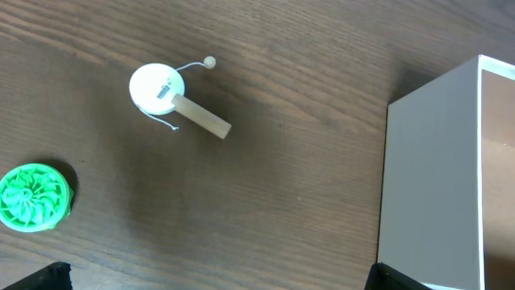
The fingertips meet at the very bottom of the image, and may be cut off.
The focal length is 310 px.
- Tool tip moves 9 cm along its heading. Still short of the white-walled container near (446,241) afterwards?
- yes
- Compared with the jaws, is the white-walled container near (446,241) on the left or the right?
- Confirmed: right.
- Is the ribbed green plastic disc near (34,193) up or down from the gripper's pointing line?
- It's down in the gripper's frame.
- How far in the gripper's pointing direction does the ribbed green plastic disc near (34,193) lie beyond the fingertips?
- Approx. 12.7 cm.
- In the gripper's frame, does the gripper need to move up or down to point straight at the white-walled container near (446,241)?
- It's down in the gripper's frame.
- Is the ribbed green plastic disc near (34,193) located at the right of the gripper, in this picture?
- no
